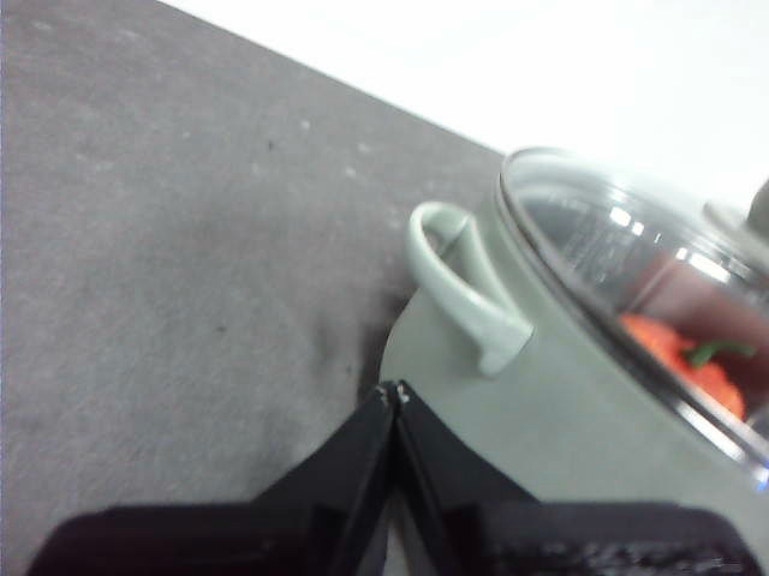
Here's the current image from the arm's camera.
hmm, the lid @ x=625, y=265... left of my hand or right?
Answer:
Right.
How much further along its pointing direction must the tool tip go to reach the level of the steamer @ x=553, y=409?
Answer:
Estimated 1.4 inches.
How far apart sideways are the gripper tips and the orange pumpkin @ x=685, y=353, and in what direction?
Answer:
About 6.1 inches right, I think.
Is the target, the steamer @ x=553, y=409, left or right of where the fingers are?
Answer:
Right.
find the forward offset of the lid @ x=625, y=265 from the fingertips along the gripper's pointing direction
Answer:
Estimated 7.9 inches.
From where this photo was taken, how far away is the orange pumpkin @ x=685, y=353?
Answer:
11.5 inches or so.
